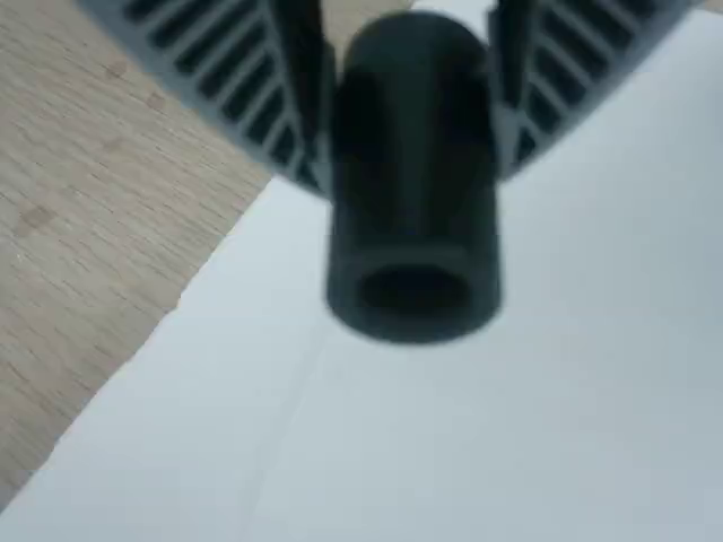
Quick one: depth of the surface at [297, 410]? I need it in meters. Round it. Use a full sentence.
In this image, the depth of the surface at [297, 410] is roughly 0.26 m.
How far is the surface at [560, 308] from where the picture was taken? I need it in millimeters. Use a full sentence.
The distance from the camera to the surface at [560, 308] is 237 mm.
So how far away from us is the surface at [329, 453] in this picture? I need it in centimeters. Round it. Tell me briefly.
The surface at [329, 453] is at a depth of 27 cm.
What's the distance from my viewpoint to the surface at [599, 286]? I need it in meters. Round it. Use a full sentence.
The distance between the lens and the surface at [599, 286] is 0.23 m.
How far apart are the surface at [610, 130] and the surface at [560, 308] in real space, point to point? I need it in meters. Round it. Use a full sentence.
The actual distance between the surface at [610, 130] and the surface at [560, 308] is close to 0.08 m.
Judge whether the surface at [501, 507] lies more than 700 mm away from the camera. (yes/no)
No.
